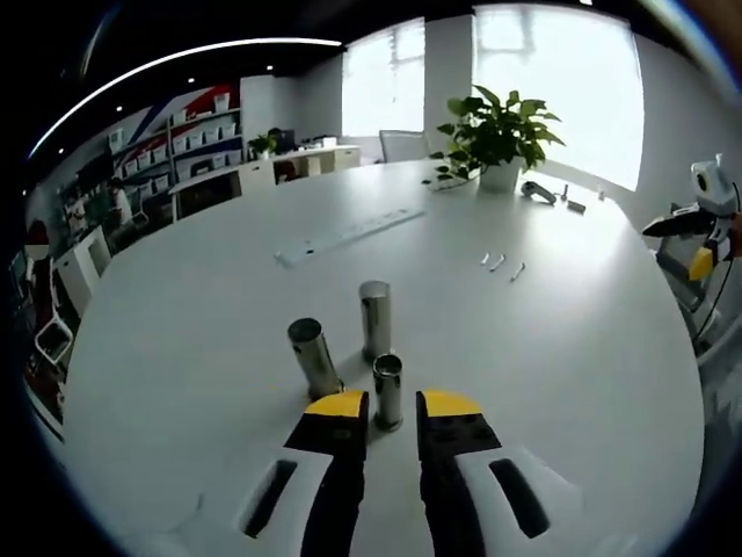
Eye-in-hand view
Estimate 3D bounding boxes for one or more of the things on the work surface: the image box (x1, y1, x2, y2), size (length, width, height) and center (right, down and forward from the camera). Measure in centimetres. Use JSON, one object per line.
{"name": "metal cylinder", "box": [372, 354, 402, 432], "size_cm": [1.6, 1.5, 6.1], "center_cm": [0.8, 6.8, 12.4]}

